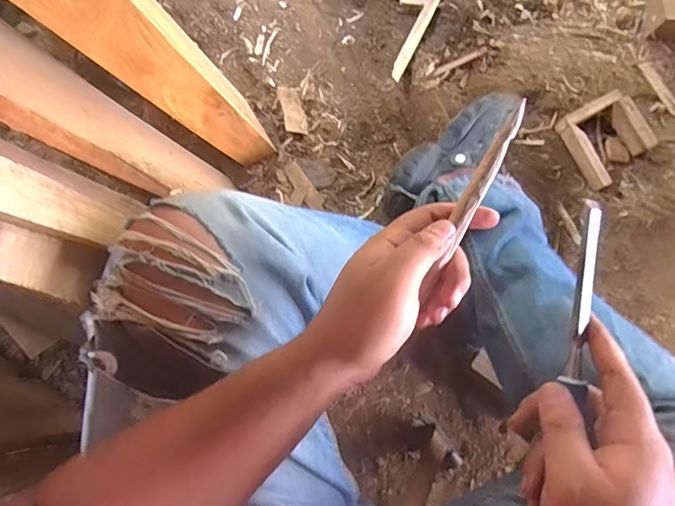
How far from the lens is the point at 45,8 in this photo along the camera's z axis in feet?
1.21

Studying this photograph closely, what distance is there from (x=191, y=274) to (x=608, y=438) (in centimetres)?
31.0

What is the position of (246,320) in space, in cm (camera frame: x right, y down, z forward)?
(-7.7, 5.7, 40.6)

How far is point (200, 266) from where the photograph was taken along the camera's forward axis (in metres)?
0.39

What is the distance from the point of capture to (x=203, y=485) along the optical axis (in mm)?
307

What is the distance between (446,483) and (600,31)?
90.1cm

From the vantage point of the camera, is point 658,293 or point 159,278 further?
point 658,293

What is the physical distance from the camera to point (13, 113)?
1.100ft

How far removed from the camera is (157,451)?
1.035 feet

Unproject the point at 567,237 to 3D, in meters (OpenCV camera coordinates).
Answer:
(0.399, -0.027, 0.833)

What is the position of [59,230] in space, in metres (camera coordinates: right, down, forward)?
(-0.228, -0.019, 0.394)

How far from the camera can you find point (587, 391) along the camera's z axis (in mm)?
316

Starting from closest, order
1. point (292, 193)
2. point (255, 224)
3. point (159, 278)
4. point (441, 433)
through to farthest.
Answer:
point (159, 278)
point (255, 224)
point (441, 433)
point (292, 193)

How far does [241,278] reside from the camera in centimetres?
40.6

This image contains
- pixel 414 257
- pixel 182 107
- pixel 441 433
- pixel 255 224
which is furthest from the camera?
pixel 441 433

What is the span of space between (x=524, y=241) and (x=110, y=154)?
19.16 inches

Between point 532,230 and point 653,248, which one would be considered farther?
point 653,248

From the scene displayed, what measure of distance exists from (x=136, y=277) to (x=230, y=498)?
181 mm

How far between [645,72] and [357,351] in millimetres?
952

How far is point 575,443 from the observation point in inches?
11.01

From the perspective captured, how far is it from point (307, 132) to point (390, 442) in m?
0.54

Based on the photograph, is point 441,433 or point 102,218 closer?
point 102,218

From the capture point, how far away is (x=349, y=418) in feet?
2.40
